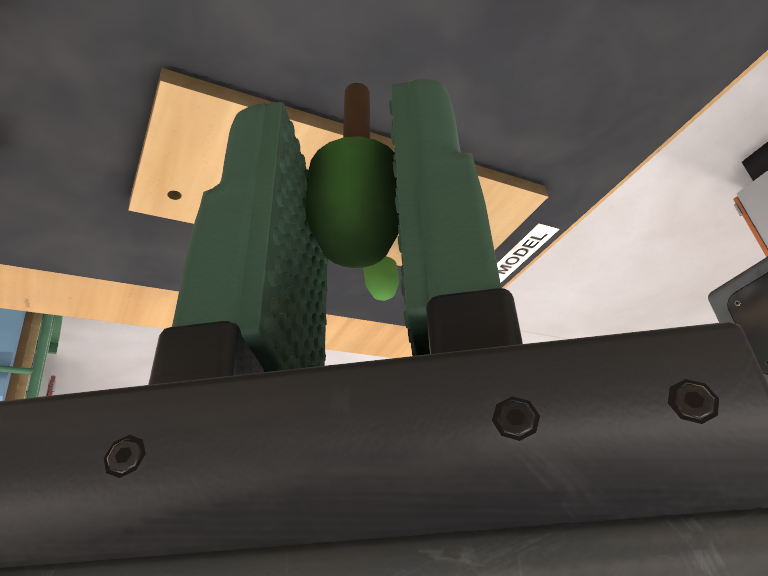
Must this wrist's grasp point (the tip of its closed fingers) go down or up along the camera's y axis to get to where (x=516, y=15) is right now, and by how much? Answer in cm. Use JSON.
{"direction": "up", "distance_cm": 9.4}

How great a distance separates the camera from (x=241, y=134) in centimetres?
10.9

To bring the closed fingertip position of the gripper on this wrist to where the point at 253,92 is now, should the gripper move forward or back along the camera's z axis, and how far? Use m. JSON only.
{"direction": "forward", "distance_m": 0.154}

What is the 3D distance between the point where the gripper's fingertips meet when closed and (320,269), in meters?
0.02

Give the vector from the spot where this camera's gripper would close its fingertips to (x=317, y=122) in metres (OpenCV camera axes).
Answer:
(-0.026, -0.055, 0.166)

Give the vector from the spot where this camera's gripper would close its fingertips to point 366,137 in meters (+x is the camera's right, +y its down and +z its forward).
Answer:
(0.002, -0.007, 0.003)

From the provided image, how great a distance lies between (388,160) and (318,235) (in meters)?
0.02

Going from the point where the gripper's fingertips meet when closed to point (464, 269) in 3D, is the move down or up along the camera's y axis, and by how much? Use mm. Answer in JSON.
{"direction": "down", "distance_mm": 23}

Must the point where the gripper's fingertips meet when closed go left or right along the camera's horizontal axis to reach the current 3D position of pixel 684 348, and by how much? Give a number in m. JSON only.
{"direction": "right", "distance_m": 0.038}

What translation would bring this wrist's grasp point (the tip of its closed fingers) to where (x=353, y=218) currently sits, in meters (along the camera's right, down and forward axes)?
(0.000, 0.013, -0.018)

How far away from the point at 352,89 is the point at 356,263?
4.8 centimetres

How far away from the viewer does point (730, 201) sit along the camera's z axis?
73.20 inches

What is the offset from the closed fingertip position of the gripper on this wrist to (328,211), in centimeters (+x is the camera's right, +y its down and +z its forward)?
(-0.4, 1.2, -1.6)

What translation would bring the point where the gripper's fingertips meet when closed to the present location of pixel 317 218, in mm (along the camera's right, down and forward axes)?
(-7, 13, -14)

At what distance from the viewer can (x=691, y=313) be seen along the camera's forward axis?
8.091 ft

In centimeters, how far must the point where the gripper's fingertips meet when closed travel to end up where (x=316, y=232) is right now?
2.1

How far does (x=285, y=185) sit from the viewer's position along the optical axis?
0.11 meters

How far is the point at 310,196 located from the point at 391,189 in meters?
0.02

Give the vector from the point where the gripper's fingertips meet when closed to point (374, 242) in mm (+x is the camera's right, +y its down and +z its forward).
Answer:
(4, 18, -16)

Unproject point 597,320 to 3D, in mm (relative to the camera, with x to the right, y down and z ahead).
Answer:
(854, 130, 2419)
